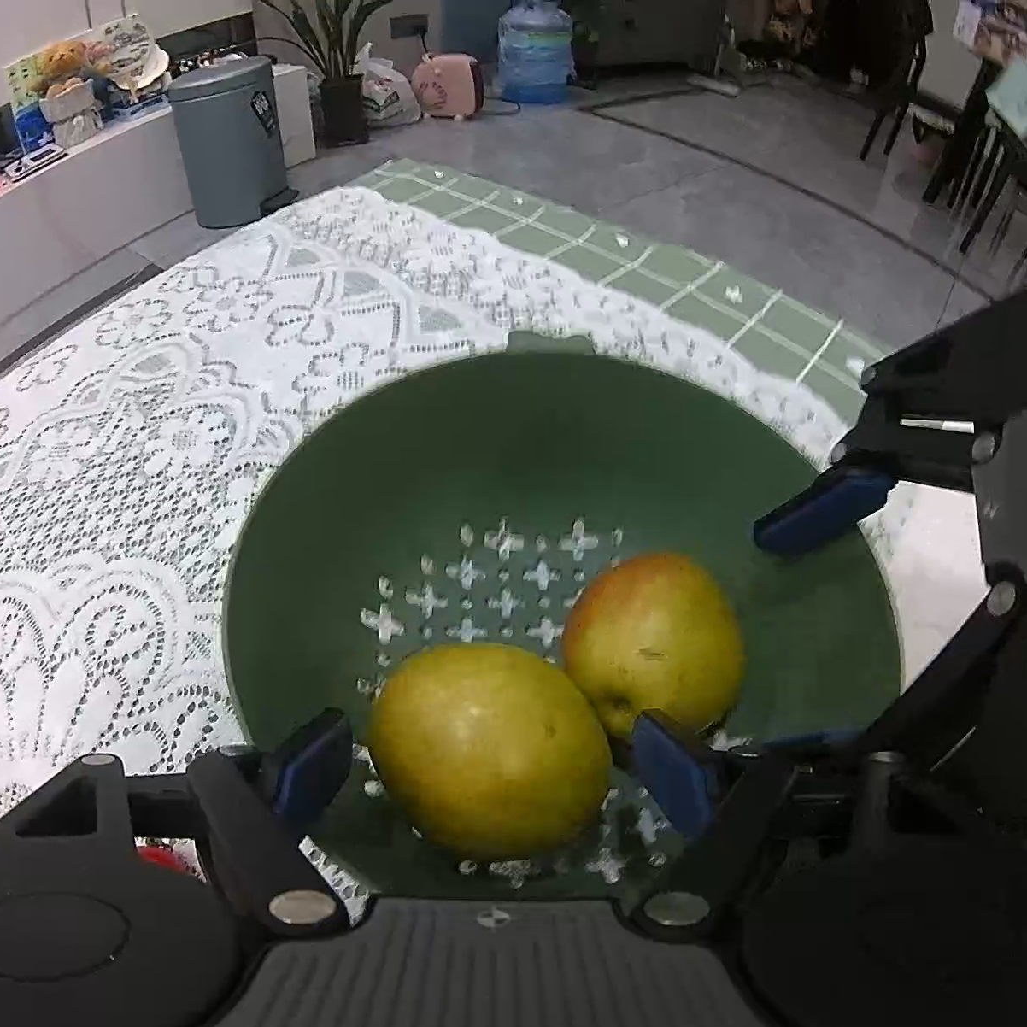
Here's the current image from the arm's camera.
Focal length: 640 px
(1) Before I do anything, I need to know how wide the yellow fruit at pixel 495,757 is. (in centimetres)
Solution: Approx. 5.7 cm.
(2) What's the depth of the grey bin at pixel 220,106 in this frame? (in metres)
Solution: Approx. 1.031 m.
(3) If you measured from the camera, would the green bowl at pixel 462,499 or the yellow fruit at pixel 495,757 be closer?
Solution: The yellow fruit.
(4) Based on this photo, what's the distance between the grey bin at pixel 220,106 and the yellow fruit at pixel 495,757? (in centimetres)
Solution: Approx. 150.3 cm.
